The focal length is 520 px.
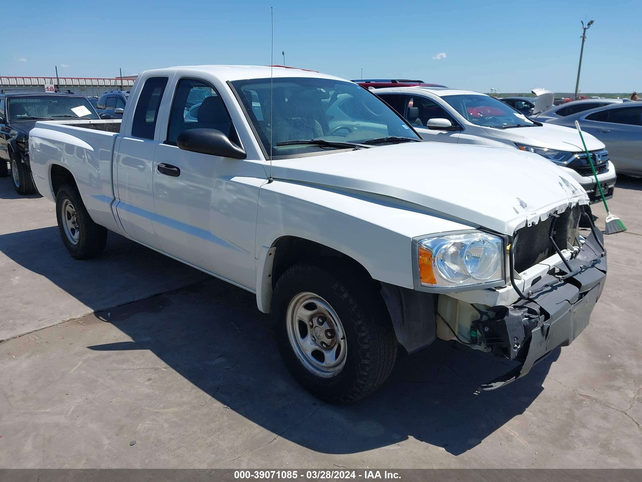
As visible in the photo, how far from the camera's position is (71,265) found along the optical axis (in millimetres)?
5730

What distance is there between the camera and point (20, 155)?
30.5ft

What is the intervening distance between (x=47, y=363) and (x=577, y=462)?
11.3ft

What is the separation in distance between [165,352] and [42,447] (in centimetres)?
112

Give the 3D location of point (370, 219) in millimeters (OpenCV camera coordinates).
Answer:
(256, -110, 2697)

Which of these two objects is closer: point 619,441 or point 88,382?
point 619,441

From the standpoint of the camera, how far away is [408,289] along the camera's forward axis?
9.20 ft

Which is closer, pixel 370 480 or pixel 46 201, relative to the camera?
pixel 370 480

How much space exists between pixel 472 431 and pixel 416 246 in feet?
4.06

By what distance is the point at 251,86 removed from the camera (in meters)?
3.78

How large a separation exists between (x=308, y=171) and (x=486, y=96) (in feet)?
21.1

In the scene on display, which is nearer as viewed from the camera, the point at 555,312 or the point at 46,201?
the point at 555,312

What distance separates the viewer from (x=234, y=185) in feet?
11.3

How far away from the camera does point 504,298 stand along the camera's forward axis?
262 centimetres

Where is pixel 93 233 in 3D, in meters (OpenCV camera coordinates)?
(-2.45, -0.08, 5.63)

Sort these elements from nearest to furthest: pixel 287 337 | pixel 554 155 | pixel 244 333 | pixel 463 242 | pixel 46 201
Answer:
pixel 463 242 → pixel 287 337 → pixel 244 333 → pixel 554 155 → pixel 46 201

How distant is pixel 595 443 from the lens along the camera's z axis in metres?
2.92

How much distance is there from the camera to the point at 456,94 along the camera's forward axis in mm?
8188

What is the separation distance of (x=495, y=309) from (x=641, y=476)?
1137 millimetres

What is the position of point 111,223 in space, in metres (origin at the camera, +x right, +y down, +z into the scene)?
(-1.99, -0.16, 4.98)

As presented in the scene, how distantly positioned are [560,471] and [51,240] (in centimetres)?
628

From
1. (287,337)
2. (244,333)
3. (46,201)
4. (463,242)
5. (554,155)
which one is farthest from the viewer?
(46,201)

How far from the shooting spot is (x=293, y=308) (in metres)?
3.28
